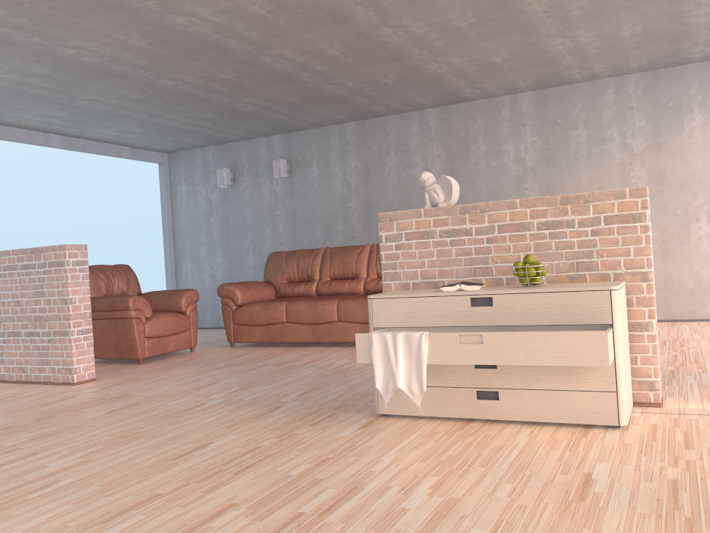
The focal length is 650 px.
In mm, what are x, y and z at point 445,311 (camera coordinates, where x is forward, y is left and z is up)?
(3084, -428, -212)

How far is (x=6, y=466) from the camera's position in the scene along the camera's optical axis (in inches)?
111

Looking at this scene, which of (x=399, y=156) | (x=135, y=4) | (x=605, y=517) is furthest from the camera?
(x=399, y=156)

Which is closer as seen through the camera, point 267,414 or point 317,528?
point 317,528

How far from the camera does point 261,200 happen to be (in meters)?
8.43

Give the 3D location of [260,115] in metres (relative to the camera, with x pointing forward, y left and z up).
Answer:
(7.18, 1.05, 1.67)

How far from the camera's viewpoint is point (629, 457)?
2.41 metres

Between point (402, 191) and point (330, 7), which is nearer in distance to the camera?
point (330, 7)

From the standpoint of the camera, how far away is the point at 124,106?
6.44m

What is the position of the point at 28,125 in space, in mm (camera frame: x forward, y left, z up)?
(6964, 3498, 1509)

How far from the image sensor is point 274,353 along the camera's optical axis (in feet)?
19.4

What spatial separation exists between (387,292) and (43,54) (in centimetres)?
329

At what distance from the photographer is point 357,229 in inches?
309

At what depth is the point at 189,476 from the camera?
8.28ft

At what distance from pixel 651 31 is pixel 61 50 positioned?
456cm

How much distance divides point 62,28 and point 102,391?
2.48m

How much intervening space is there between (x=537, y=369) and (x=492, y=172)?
450 cm

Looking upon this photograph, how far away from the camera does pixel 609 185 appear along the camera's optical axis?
6572mm

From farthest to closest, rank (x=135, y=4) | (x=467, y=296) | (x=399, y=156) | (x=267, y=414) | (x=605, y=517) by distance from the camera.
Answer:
(x=399, y=156)
(x=135, y=4)
(x=267, y=414)
(x=467, y=296)
(x=605, y=517)

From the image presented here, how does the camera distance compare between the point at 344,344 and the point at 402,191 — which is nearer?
the point at 344,344

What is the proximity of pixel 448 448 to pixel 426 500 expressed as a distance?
0.57 m

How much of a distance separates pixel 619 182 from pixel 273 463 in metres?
5.19

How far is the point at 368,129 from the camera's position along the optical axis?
25.4 feet
